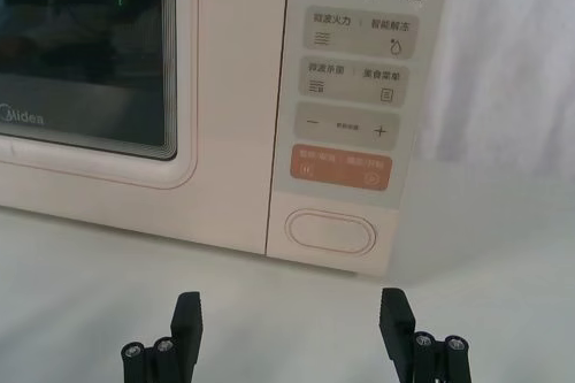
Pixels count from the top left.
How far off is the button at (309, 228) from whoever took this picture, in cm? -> 29.3
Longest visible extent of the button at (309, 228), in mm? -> 56
